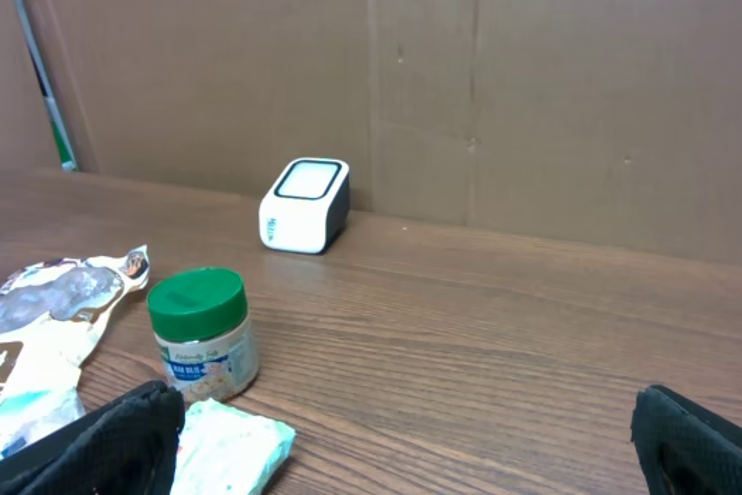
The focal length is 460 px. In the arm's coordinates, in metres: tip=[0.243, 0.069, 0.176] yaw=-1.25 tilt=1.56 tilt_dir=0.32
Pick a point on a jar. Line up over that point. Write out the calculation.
Jar: pixel (197, 301)
Where the gripper would land: below the image
Gap right in the image ≈ -0.155 m
Gap up in the image ≈ 0.197 m
Image right, in the arm's axes = (cos(yaw), sin(yaw)) = (cos(-1.25), sin(-1.25)) = (0.315, -0.949)
Image up, in the arm's axes = (-sin(yaw), cos(yaw)) = (0.949, 0.315)
Move = gap right × image right + gap up × image up = -0.155 × (0.315, -0.949) + 0.197 × (0.949, 0.315) = (0.138, 0.209) m
Target = tip + move = (0.243, 0.069) + (0.138, 0.209) = (0.381, 0.278) m
Distance to move = √(0.138² + 0.209²) = 0.250 m
Lined up already (within 0.02 m)? 0.250 ≥ 0.02, so no
